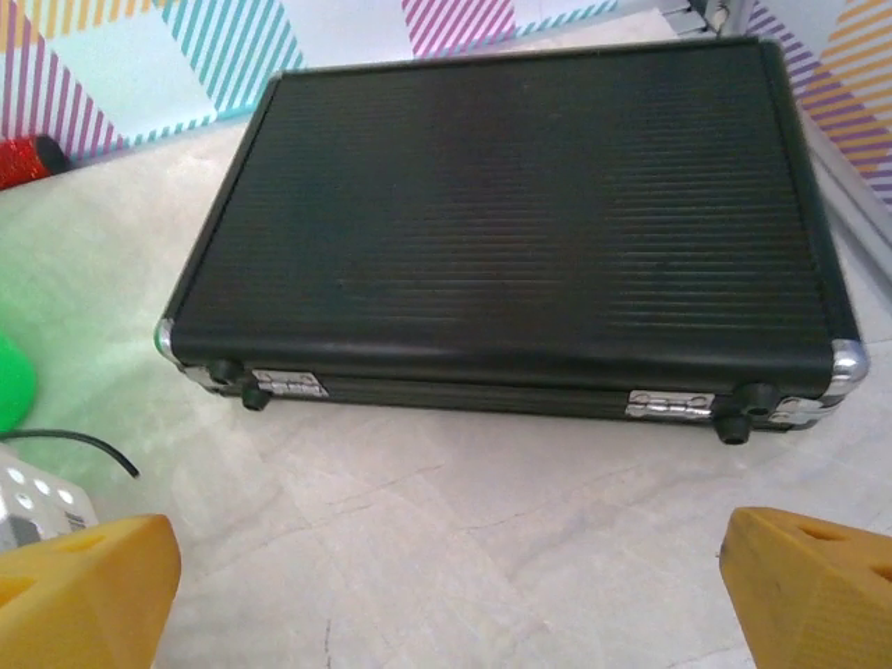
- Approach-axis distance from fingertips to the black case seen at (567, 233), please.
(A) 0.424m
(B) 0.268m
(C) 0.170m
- C
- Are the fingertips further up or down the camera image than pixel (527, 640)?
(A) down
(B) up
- B
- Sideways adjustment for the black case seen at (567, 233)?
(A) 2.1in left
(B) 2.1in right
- B
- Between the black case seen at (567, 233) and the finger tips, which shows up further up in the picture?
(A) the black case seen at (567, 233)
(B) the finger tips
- A
